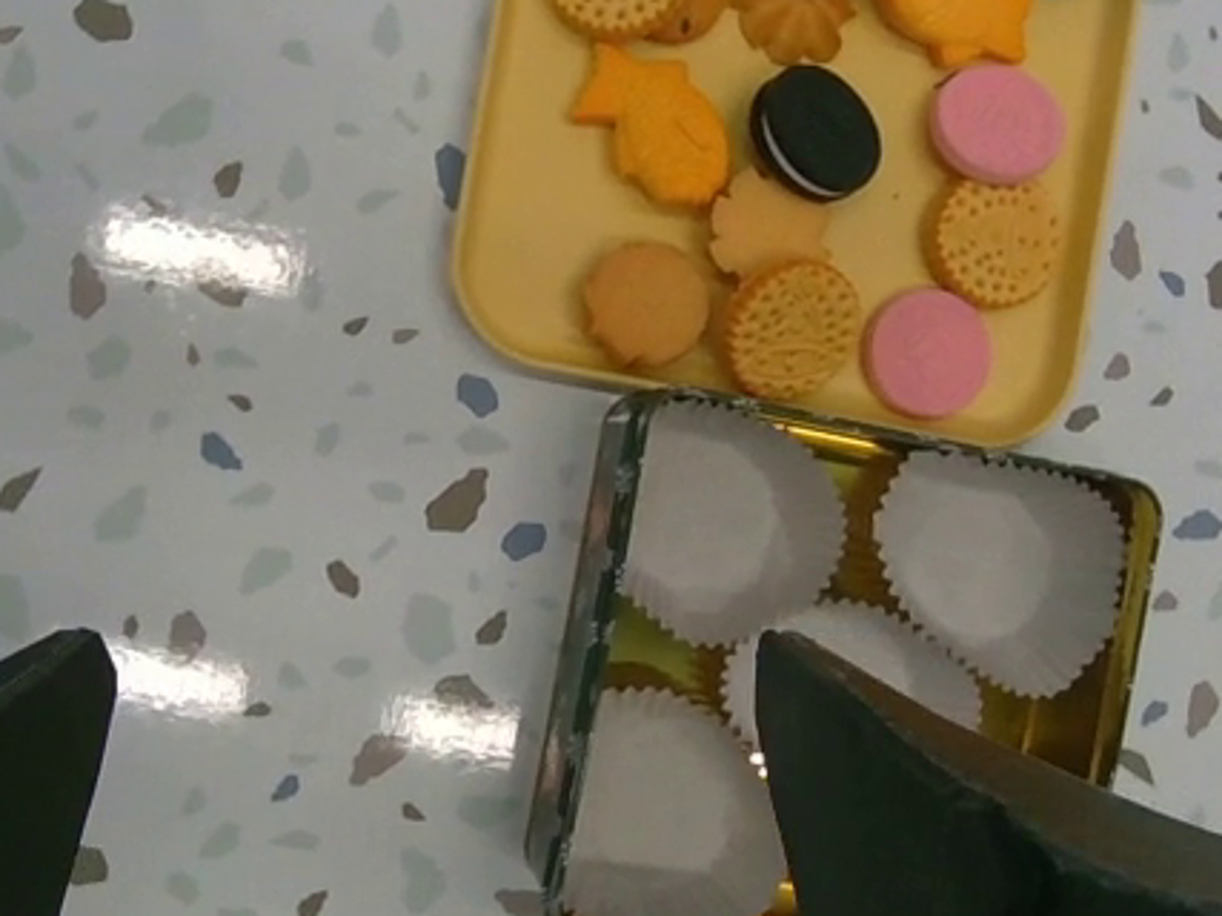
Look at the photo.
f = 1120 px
Would a 1.1 inches slot accommodate the pink cookie near (997, 124) widthwise?
=> No.
Give me the range from the camera to the yellow tray near (545, 210). Roughly is fine.
=> I'd estimate 15 inches.
